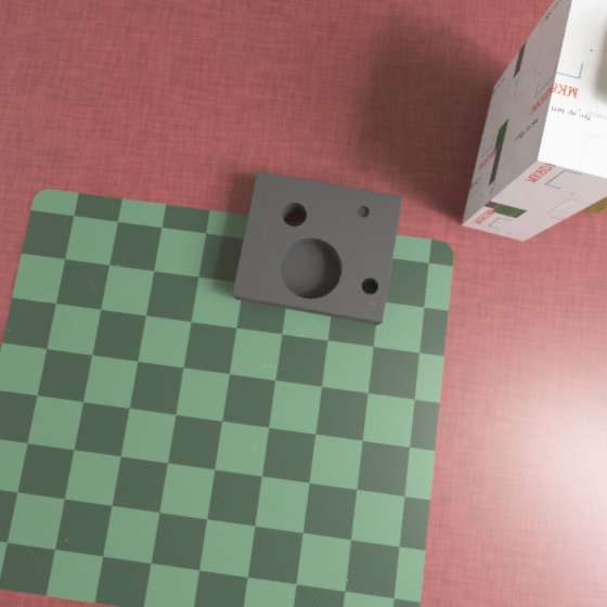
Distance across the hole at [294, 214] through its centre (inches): 0.6 inches
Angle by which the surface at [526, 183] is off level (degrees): 90 degrees
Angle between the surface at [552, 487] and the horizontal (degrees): 0 degrees
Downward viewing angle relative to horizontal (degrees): 83 degrees
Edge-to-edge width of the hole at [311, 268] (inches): 1.6 inches
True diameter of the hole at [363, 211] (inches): 0.3 inches
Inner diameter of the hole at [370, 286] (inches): 0.4 inches
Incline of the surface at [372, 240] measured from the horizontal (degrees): 0 degrees
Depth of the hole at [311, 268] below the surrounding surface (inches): 0.5 inches
